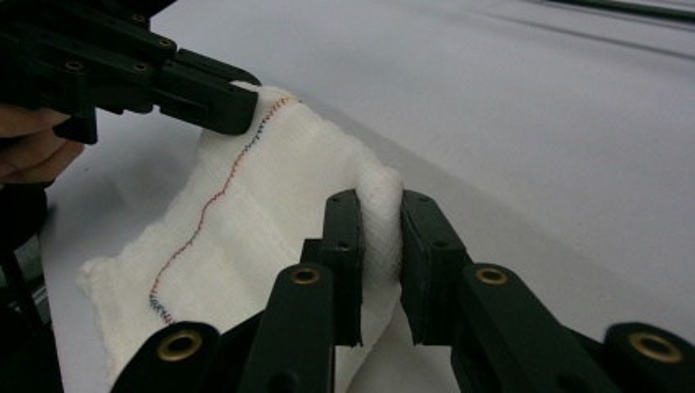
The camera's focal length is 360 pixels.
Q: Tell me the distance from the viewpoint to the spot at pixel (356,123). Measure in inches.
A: Its depth is about 8.1 inches.
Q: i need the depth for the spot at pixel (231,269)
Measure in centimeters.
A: Looks like 15.2 centimeters.
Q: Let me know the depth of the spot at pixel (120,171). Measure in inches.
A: Around 9.8 inches.
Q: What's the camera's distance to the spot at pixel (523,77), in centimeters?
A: About 18.8 centimeters from the camera.
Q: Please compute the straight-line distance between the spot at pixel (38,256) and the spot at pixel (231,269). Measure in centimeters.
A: About 17.0 centimeters apart.
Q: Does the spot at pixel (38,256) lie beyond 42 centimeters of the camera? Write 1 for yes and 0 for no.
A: 0
